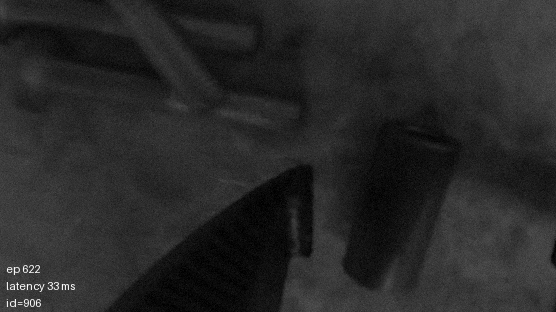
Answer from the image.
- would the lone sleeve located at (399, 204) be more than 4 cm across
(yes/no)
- no
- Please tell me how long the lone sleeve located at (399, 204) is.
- 3.6 cm
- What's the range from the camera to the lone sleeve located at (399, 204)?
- 11.6 cm
